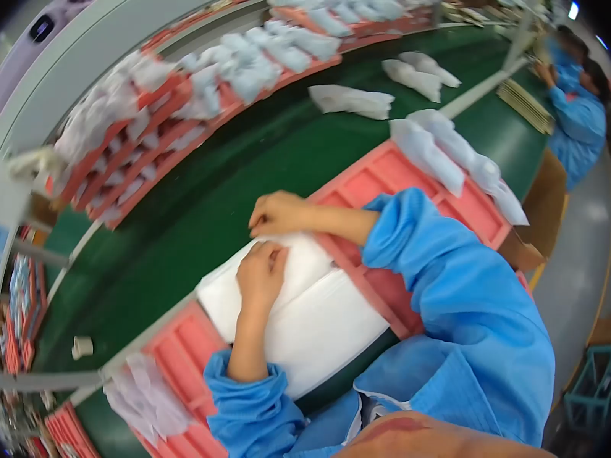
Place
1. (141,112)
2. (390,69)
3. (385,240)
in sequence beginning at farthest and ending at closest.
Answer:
(390,69)
(141,112)
(385,240)

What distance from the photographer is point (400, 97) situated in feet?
1.851

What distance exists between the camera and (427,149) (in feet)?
1.335

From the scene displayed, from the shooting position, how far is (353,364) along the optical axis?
1.102ft

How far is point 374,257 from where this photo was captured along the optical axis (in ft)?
1.125

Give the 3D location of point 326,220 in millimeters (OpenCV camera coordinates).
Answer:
(33, -14, 374)

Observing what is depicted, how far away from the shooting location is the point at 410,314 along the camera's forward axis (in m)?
0.356

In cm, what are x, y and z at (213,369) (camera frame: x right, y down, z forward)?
(-14.6, 22.4, 30.6)

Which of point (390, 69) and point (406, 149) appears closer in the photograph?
point (406, 149)

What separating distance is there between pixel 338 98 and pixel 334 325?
0.494 meters

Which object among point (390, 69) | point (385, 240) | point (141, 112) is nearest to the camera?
point (385, 240)

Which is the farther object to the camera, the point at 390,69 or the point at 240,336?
the point at 390,69

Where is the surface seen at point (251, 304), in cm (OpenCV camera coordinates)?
(-8.2, 11.5, 33.9)

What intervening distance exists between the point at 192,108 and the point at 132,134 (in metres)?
0.168

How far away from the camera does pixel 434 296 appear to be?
0.241 meters

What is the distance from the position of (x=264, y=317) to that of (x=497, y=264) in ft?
1.095

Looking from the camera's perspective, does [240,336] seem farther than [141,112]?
No

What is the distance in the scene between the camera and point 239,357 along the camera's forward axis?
316 millimetres

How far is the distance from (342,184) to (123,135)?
0.516m

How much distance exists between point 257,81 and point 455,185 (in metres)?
0.516

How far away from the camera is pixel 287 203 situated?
386 mm

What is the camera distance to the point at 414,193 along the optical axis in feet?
1.113

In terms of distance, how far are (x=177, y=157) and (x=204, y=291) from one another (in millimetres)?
389
